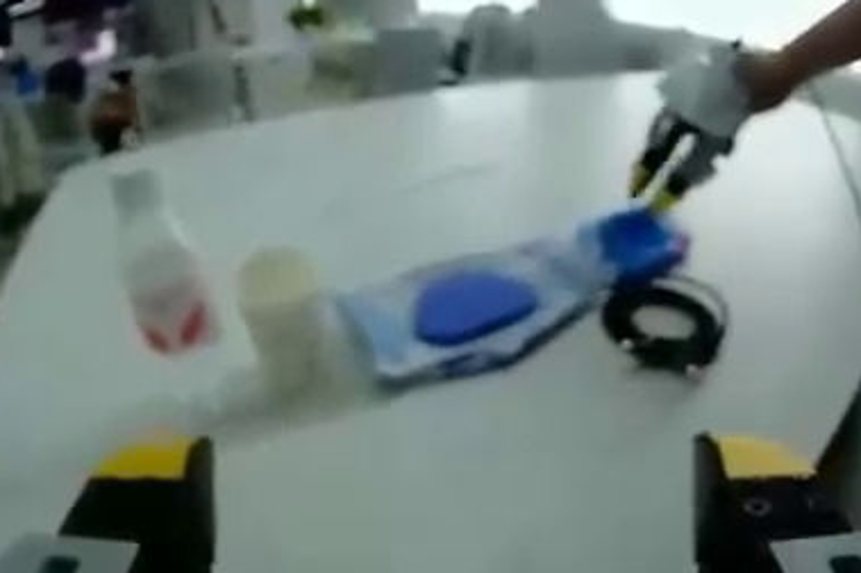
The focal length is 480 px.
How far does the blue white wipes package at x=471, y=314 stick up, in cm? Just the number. 2.9
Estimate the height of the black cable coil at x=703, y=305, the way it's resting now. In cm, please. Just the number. 1.6
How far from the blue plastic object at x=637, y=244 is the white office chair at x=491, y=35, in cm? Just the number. 223.1
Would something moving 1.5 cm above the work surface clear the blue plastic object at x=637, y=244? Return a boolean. false
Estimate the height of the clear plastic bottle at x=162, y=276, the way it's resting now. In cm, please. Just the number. 16.6
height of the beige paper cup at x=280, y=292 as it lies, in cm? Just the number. 8.0
